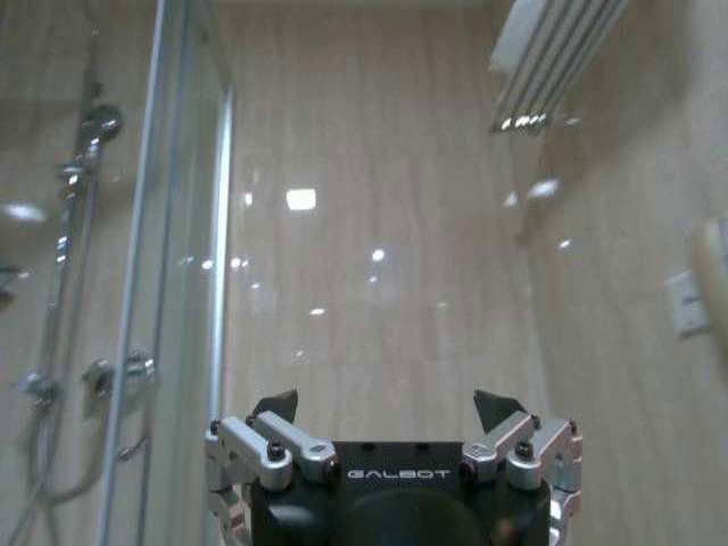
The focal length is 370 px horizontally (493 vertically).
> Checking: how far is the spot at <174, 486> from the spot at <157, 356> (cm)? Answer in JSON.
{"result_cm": 21.0}
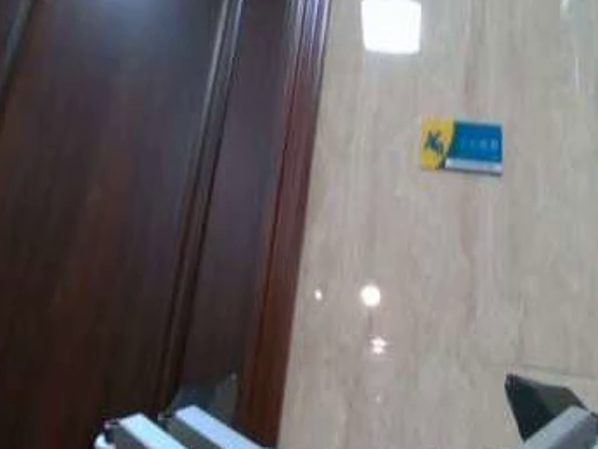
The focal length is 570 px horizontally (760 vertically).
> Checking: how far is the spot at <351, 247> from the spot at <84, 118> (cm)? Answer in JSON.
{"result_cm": 52.9}
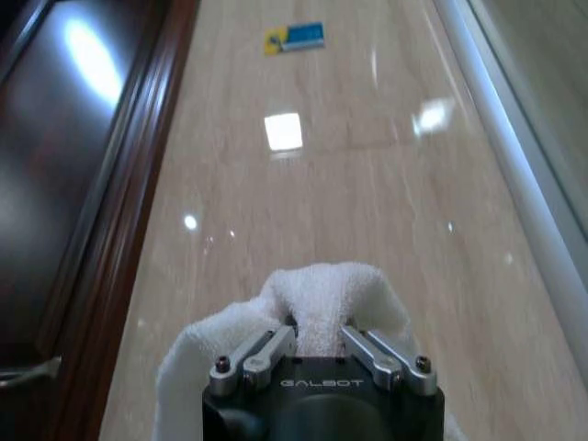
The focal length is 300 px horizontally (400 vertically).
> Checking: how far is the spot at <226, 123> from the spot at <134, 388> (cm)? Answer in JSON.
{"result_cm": 31.8}
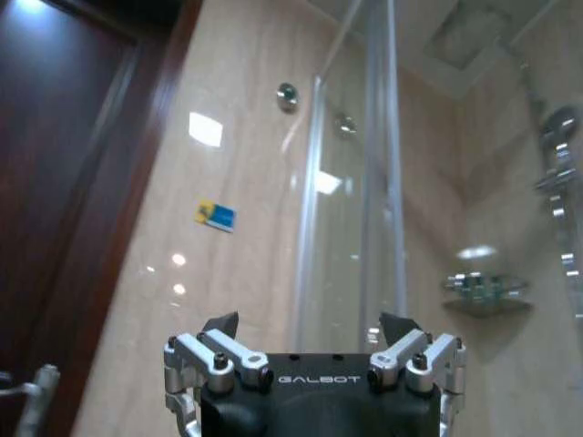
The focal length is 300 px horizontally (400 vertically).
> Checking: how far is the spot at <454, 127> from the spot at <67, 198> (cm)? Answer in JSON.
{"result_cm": 171.4}
